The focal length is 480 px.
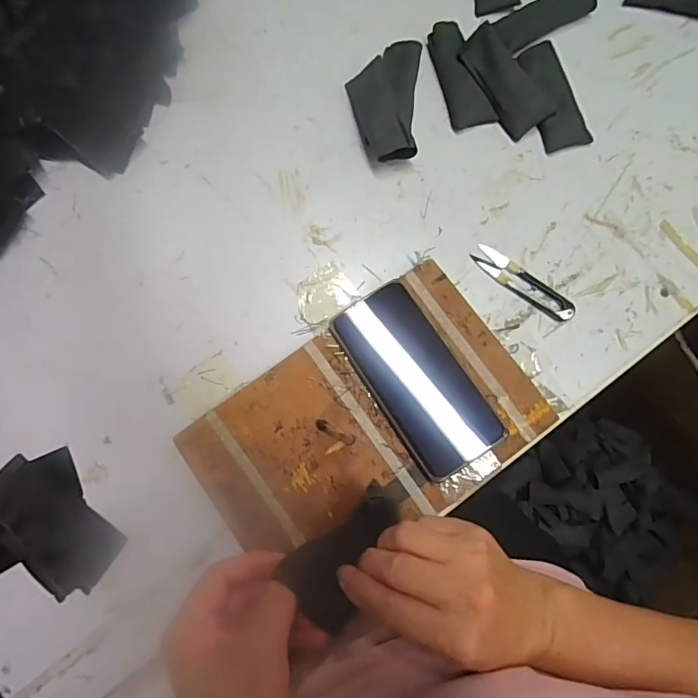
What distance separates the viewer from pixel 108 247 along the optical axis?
1.483 feet

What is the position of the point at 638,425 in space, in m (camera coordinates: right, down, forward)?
(0.520, 0.138, 0.867)

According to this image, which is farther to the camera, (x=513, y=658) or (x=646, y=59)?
(x=646, y=59)

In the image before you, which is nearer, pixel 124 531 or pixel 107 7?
pixel 124 531

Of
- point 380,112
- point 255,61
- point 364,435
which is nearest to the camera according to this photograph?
point 364,435

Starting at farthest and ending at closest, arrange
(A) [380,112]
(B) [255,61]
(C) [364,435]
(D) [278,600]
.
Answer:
(B) [255,61], (A) [380,112], (C) [364,435], (D) [278,600]

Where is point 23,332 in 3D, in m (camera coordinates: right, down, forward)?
(-0.293, -0.015, 0.435)

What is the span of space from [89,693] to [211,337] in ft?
0.97

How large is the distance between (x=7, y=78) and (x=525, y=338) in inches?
20.69

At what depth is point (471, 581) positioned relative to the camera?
0.813 ft

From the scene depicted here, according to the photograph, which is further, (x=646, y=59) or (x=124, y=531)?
(x=646, y=59)

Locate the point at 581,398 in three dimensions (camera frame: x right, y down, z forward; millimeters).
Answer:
(200, 42, 414)

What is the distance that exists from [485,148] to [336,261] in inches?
7.20

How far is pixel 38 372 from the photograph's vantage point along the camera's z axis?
0.43 meters

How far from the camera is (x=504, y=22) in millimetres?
477

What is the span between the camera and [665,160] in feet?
1.50

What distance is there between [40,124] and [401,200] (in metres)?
0.34

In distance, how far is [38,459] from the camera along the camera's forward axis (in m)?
0.41

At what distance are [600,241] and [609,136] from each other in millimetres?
108

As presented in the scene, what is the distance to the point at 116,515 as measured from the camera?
15.93 inches

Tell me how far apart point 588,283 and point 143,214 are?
16.47 inches

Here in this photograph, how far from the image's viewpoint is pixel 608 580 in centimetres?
89.7

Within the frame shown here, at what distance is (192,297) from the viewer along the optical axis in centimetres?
44.1
